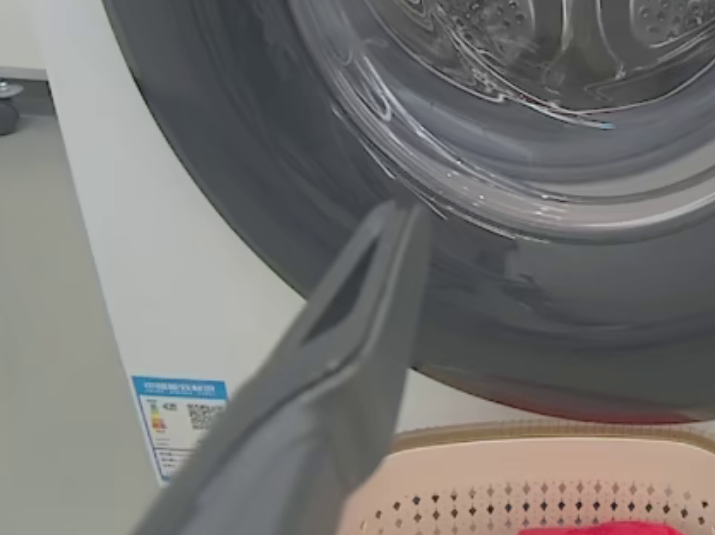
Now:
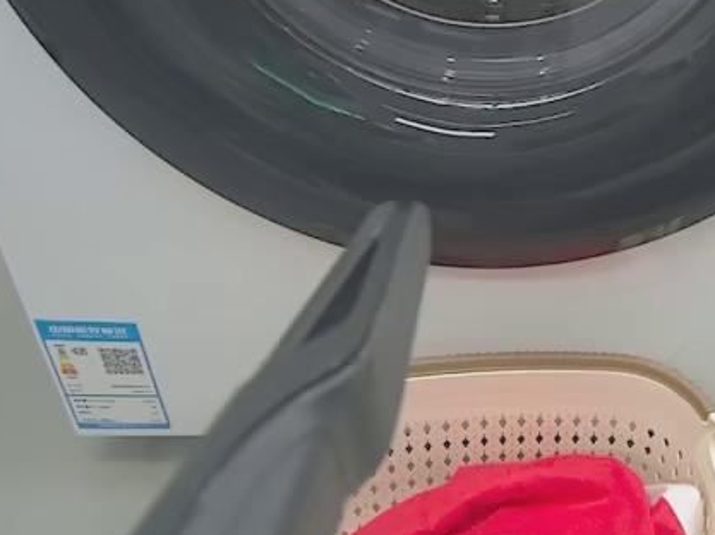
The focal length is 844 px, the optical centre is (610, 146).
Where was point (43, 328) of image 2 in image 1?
[139, 384]
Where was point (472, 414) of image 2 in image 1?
[532, 478]
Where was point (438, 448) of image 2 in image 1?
[499, 511]
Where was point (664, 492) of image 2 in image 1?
out of view
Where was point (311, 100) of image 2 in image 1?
[399, 178]
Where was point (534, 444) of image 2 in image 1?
[591, 511]
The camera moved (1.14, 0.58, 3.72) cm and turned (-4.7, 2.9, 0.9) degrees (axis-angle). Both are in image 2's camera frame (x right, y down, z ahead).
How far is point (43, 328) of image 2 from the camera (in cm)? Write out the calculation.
Same point in image 1: (139, 384)
Lens distortion: too large to triangulate
Estimated depth: about 53.9 cm
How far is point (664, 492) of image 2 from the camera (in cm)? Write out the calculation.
Same point in image 1: out of view, so can't triangulate
Estimated depth: about 49.3 cm
